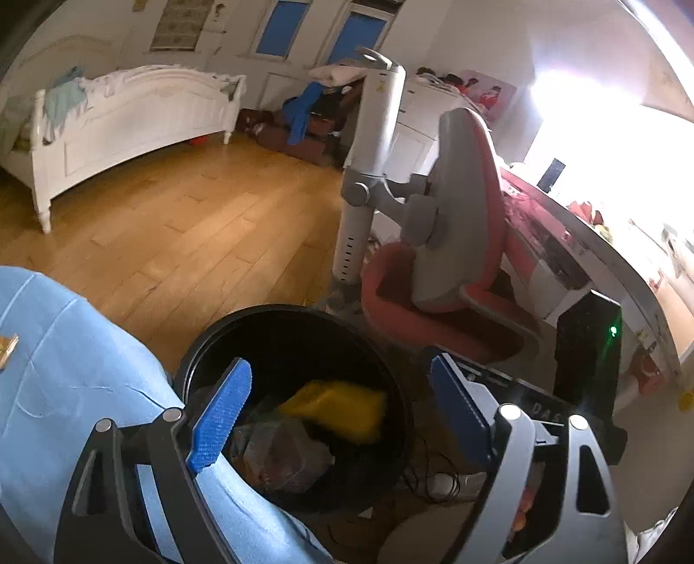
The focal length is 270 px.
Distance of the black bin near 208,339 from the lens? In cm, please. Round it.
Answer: Maybe 28cm.
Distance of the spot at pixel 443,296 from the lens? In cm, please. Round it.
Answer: Maybe 46cm.
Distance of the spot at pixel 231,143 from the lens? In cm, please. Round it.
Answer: Maybe 214cm.
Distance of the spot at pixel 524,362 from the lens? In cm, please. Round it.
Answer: Maybe 42cm.
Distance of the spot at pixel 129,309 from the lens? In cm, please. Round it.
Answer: Maybe 68cm.
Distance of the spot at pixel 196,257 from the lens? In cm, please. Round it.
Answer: Maybe 97cm.
